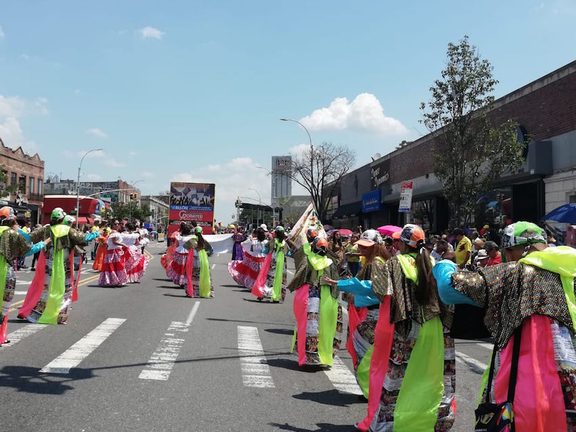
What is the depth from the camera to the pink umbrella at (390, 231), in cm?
765.6
